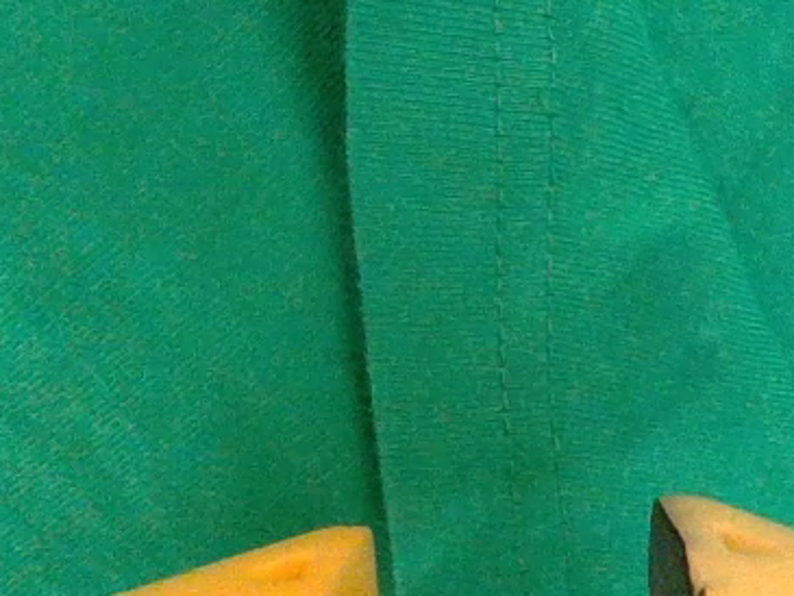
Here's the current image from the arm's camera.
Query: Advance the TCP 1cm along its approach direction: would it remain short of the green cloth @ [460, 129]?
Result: yes
